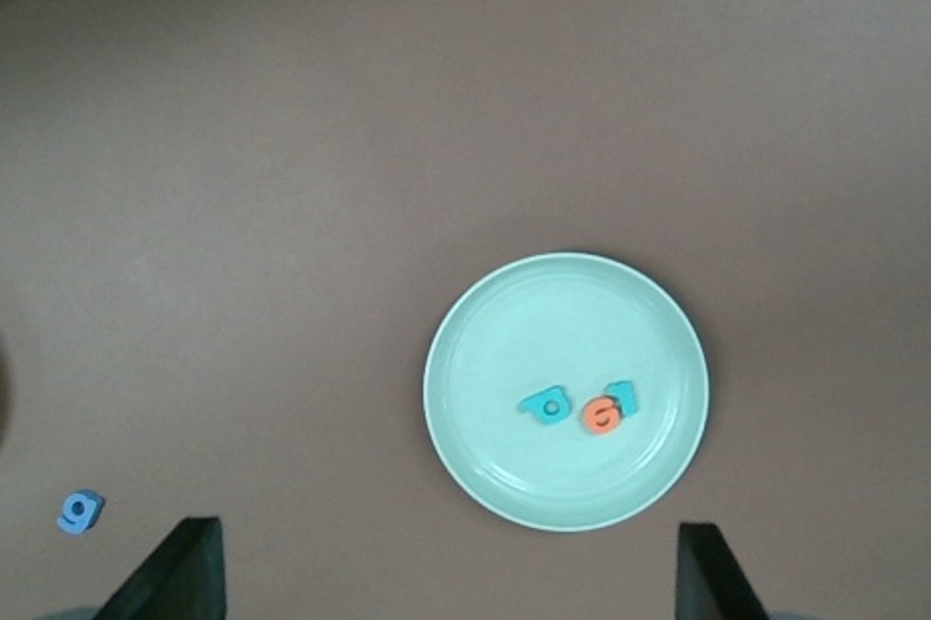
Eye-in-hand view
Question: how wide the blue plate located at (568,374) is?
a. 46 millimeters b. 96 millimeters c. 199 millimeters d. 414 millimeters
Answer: c

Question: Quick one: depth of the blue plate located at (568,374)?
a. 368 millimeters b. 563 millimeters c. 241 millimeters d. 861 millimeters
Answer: b

